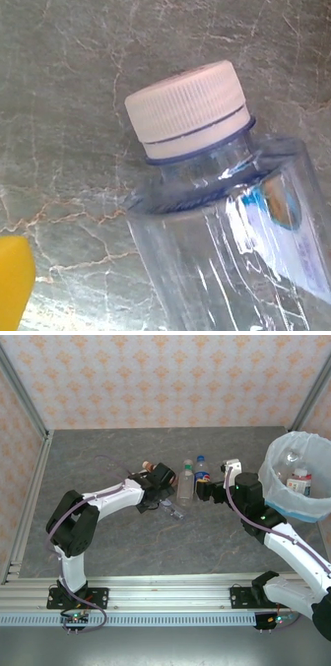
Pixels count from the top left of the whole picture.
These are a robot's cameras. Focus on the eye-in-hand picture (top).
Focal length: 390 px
Q: lateral offset of the white ribbed cap at column 189, row 108 from the end effector's fingertips.
0.3 inches to the left.
Tell me whether the jaws would still fall short of the white ribbed cap at column 189, row 108 once pushed 1.1 inches along their axis.
(1) No (2) Yes
(1) No
End effector frame, image vertical: up or down toward the white ribbed cap at column 189, row 108?
(1) up (2) down
(1) up
